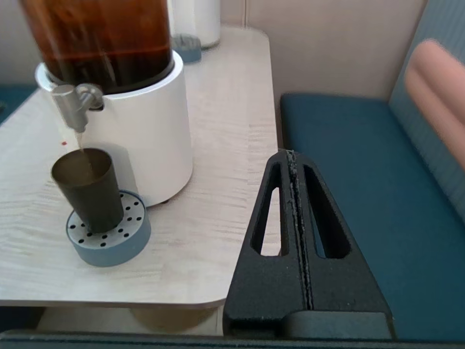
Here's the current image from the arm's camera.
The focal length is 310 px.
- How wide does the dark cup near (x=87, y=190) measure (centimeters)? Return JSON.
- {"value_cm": 7.0}
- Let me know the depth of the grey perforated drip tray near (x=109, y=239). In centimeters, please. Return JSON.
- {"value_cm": 46.9}
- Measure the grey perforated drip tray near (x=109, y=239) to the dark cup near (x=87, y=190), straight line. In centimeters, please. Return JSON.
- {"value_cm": 9.7}
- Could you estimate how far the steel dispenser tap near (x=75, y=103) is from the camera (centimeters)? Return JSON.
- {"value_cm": 37.1}
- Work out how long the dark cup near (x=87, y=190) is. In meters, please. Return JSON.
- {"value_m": 0.127}
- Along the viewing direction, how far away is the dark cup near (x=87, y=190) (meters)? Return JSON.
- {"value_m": 0.411}
